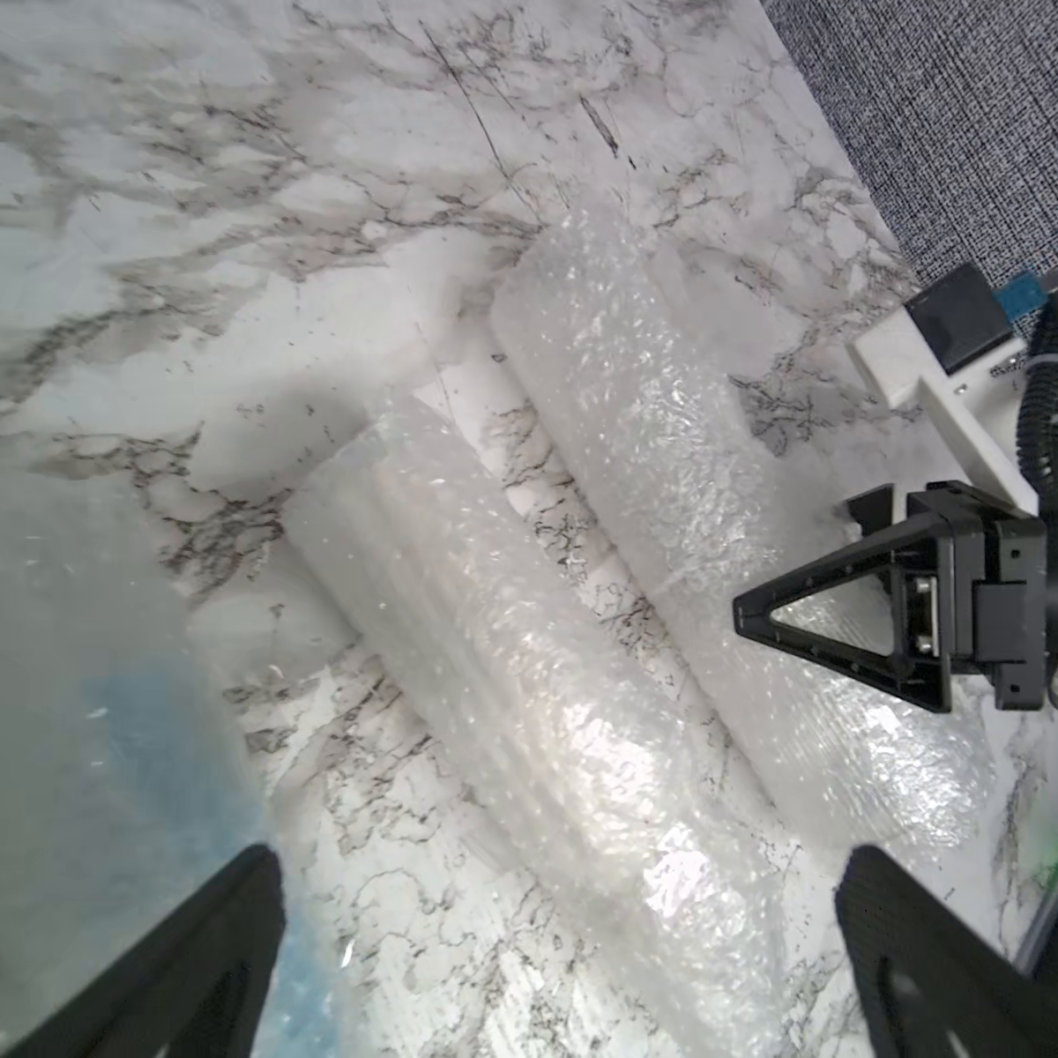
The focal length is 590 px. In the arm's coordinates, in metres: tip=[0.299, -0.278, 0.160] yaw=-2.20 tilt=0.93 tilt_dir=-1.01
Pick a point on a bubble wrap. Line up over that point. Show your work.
Bubble wrap: at (553, 721)
Spot straight below the gripper: (372, 825)
Error right in the picture ≈ 0.044 m
Error up in the picture ≈ 0.031 m
Picture right, in the arm's axes = (cos(yaw), sin(yaw)) = (cos(-2.20), sin(-2.20)) = (-0.589, -0.808)
Picture up, in the arm's axes = (-sin(yaw), cos(yaw)) = (0.808, -0.589)
Move = error right × picture right + error up × picture up = 0.044 × (-0.589, -0.808) + 0.031 × (0.808, -0.589) = (-0.001, -0.054) m
Target = tip + move = (0.299, -0.278) + (-0.001, -0.054) = (0.298, -0.332) m
Length of the move = √((-0.001)² + (-0.054)²) = 0.054 m
Lined up already (within 0.02 m)? 0.054 ≥ 0.02, so no
